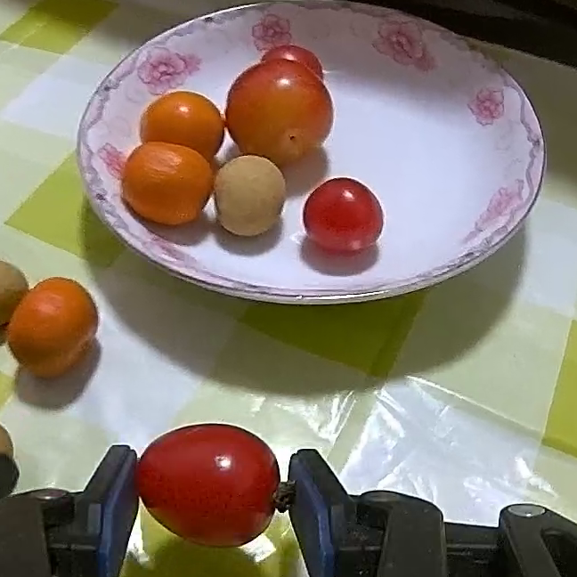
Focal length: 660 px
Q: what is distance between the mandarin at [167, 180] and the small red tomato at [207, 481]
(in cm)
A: 12.8 cm
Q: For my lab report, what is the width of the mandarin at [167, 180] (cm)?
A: 3.3 cm
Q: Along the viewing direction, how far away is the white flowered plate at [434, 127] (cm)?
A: 26.8 cm
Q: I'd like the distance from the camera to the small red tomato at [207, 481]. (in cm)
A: 12.8 cm
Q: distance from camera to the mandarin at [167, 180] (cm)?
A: 22.8 cm
